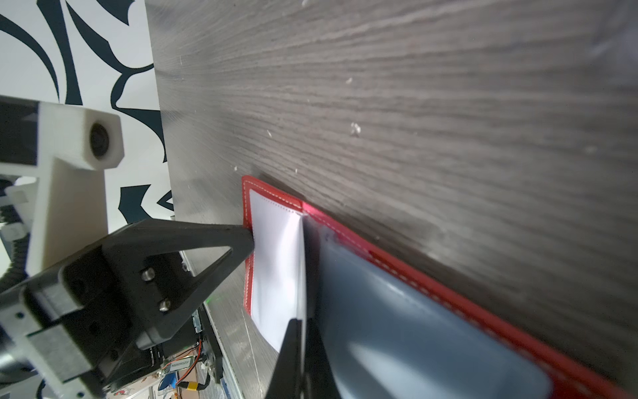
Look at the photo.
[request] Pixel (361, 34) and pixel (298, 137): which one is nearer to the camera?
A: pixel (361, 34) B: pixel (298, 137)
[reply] A
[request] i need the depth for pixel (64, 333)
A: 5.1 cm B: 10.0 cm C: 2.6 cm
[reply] B
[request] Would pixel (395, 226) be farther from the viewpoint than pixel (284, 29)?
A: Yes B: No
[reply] B
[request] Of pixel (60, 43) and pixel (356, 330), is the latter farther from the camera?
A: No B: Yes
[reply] A
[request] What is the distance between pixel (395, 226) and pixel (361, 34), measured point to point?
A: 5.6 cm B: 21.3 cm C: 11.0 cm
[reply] A
